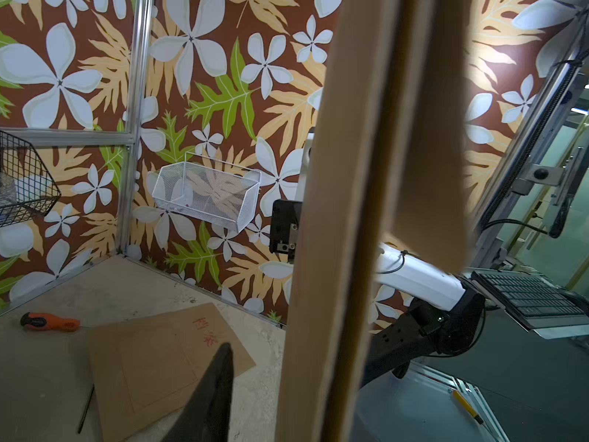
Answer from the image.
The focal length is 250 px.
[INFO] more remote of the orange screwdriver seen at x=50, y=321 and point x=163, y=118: Point x=163, y=118.
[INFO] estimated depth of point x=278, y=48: 63.4 cm.
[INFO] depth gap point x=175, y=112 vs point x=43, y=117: 22.6 cm.
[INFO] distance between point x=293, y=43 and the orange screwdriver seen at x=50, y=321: 84.9 cm.
